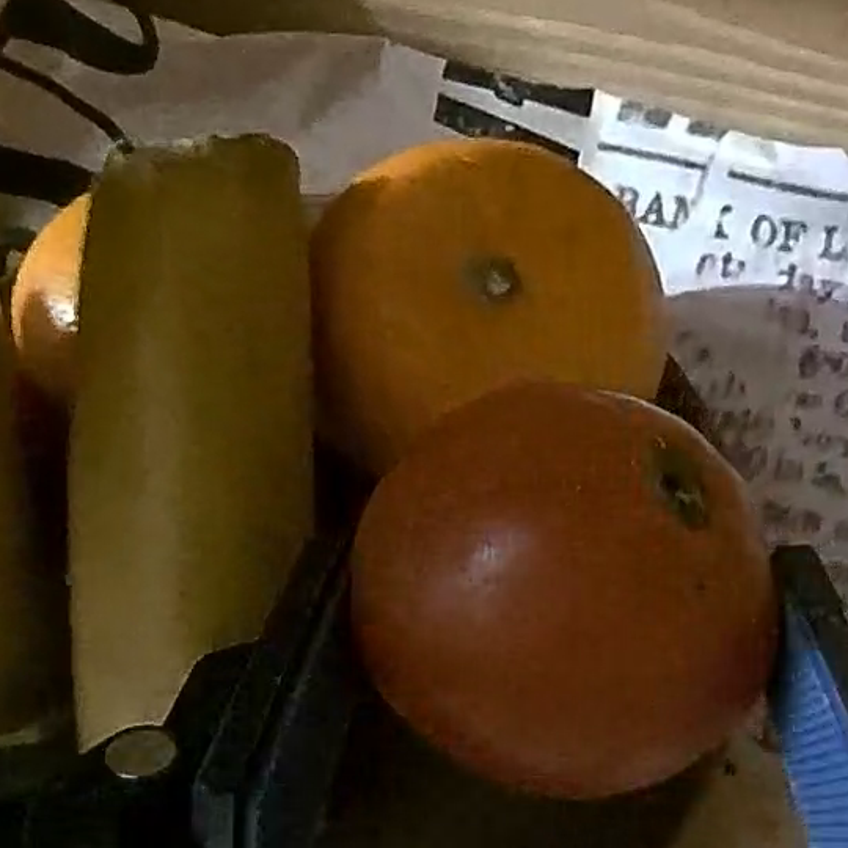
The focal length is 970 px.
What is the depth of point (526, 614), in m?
0.094
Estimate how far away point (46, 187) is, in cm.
24.7
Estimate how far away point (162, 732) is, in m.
0.080
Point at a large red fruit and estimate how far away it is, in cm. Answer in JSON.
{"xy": [567, 614], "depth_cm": 9.3}
